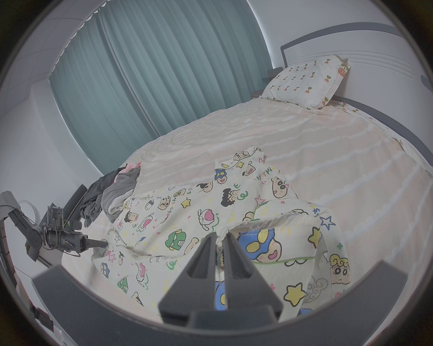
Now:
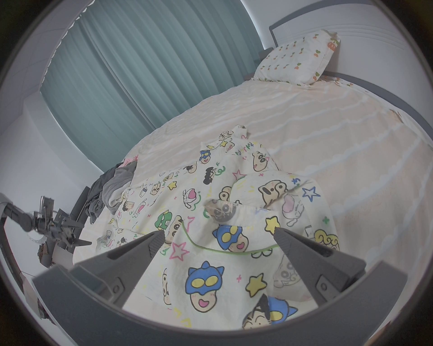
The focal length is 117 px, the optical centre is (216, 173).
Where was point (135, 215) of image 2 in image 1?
[140, 230]
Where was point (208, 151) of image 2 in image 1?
[224, 171]
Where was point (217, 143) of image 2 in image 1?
[232, 162]
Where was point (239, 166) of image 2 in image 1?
[260, 191]
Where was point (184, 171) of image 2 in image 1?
[198, 189]
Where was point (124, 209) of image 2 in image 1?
[127, 220]
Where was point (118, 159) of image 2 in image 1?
[118, 163]
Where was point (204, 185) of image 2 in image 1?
[223, 207]
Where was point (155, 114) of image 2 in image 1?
[160, 121]
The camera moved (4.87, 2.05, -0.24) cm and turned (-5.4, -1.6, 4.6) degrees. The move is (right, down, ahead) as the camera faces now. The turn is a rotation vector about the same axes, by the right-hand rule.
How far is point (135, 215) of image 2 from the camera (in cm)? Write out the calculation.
Match in image 1: (140, 230)
Lens distortion: too large to triangulate
Depth by eye ≈ 28.8 cm
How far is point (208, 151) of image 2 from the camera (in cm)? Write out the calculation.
Match in image 1: (224, 171)
Lens distortion: small
Without the rotation = (224, 171) rotated by (5.4, 1.6, -4.6) degrees = (227, 159)
Disparity in x = 227 - 208 = 19 px
Pixels from centre = 227 - 216 = 11 px
Depth = (focal length * move right - pixels from centre * move ahead) / disparity = (117 * 4.87 - 11 * (-0.24)) / 19 = (569.79 - (-2.64)) / 19 = 572.43 / 19 = 30.1 cm
